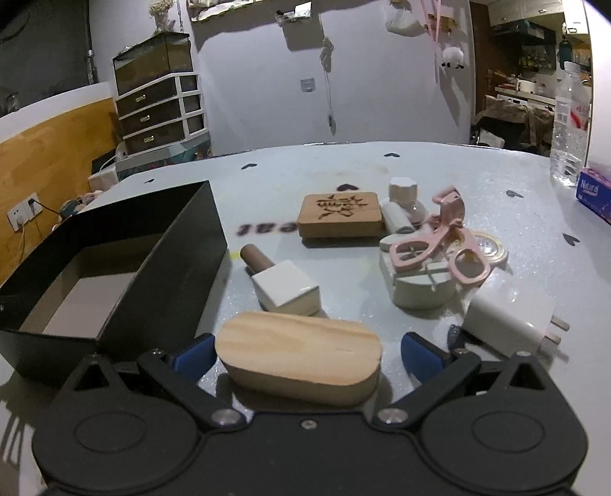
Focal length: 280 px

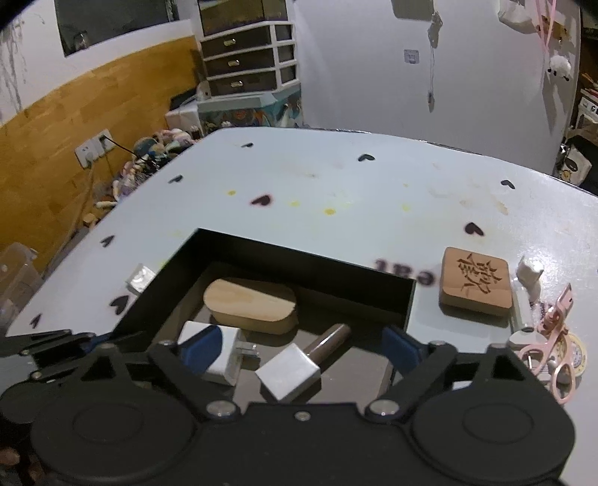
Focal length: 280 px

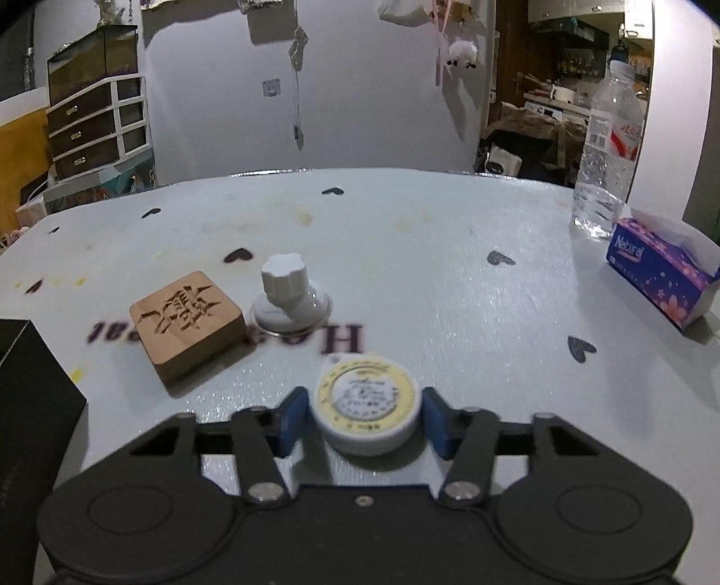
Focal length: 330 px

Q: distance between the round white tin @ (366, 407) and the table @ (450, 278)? The distance is about 147 millimetres.
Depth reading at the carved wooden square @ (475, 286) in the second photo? Maybe 225 millimetres.
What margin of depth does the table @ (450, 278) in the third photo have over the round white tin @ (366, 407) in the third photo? The gap is 113 millimetres.
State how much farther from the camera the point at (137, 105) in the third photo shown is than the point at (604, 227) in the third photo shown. Something like 434 millimetres.
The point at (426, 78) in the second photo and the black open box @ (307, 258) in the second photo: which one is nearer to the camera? The black open box @ (307, 258) in the second photo is closer.
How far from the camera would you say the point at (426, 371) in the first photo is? That's 100 millimetres.
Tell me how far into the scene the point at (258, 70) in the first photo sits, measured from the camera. It's 945 millimetres away.
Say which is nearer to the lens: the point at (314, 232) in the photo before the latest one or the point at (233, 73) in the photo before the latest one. Going with the point at (314, 232) in the photo before the latest one.
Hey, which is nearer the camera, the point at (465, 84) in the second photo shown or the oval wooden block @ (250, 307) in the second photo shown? The oval wooden block @ (250, 307) in the second photo shown is the nearer one.
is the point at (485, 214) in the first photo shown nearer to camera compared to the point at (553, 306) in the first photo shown no
